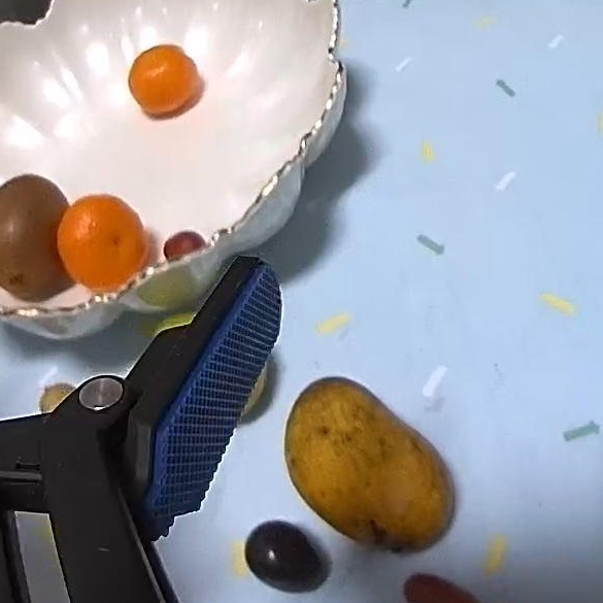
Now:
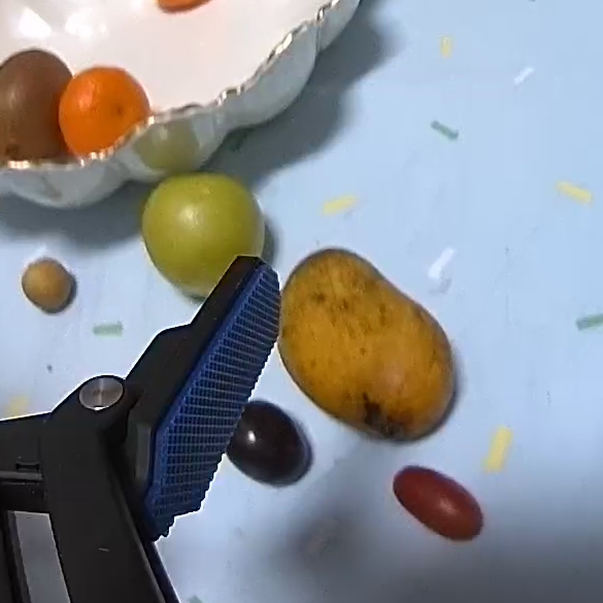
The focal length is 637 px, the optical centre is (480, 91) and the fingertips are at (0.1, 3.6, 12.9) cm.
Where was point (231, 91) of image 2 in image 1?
[223, 231]
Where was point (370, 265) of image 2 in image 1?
[368, 392]
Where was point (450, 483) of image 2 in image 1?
[454, 588]
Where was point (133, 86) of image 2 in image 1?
[128, 214]
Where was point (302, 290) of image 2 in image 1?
[307, 423]
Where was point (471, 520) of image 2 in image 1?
out of view
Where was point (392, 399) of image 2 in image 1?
[397, 525]
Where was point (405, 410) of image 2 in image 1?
[409, 533]
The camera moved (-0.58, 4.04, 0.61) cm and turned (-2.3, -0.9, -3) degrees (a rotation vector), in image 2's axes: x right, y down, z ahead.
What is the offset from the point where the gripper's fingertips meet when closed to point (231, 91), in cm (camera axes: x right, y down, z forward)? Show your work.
Same point in image 1: (223, 231)
Lens distortion: too large to triangulate
Depth by eye ≈ 22.9 cm
Right of the camera ≈ -9.5 cm
Down from the camera ≈ 0.0 cm
Offset = (right, down, depth) − fingertips = (-9.5, 0.0, 22.9) − (0.1, 3.6, 12.9) = (-9.6, -3.6, 10.0) cm
Between the fingers? no
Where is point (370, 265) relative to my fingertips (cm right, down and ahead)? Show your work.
Same point in image 1: (368, 392)
Lens distortion: too large to triangulate
Depth by eye ≈ 21.5 cm
Right of the camera ≈ -3.9 cm
Down from the camera ≈ 6.1 cm
Offset = (right, down, depth) − fingertips = (-3.9, 6.1, 21.5) − (0.1, 3.6, 12.9) = (-4.0, 2.5, 8.6) cm
Between the fingers? no
